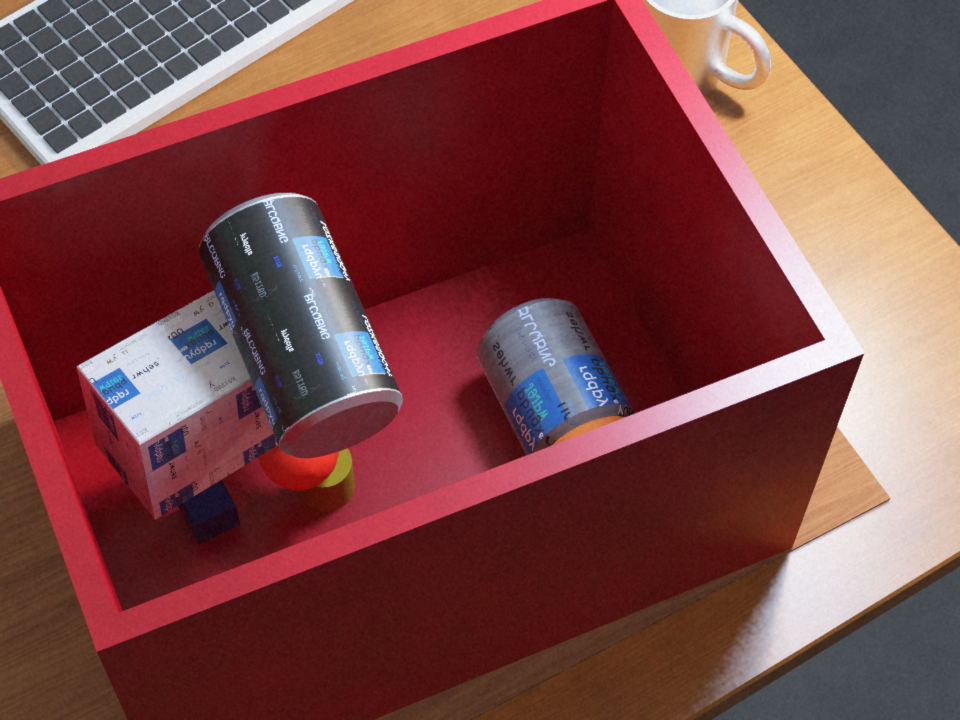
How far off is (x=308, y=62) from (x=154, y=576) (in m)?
0.387

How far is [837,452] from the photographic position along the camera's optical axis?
1.099 metres

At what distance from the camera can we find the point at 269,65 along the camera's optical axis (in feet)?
4.093

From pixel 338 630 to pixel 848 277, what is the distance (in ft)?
1.468

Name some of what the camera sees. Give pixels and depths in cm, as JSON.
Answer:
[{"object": "jar", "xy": [549, 374], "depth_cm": 104.5}, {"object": "box", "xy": [175, 406], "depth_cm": 93.0}]

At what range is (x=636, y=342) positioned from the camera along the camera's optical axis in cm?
113.3

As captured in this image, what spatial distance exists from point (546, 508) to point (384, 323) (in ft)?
0.970

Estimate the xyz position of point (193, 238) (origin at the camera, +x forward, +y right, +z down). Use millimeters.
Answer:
(1009, -156, -66)

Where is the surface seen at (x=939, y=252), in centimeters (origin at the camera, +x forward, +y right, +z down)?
(117.6, 29.3, -6.8)

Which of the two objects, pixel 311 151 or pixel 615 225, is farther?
pixel 615 225

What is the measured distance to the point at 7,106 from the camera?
121.0cm

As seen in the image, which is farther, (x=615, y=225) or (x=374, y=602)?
(x=615, y=225)

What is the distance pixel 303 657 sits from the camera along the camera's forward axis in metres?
0.898

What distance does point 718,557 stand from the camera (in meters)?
1.028

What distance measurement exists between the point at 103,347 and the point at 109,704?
20.2 centimetres

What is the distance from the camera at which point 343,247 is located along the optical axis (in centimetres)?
107.7

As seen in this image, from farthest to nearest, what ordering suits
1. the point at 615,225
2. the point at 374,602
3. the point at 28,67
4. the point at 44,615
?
the point at 28,67 → the point at 615,225 → the point at 44,615 → the point at 374,602

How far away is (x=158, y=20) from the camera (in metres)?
1.246
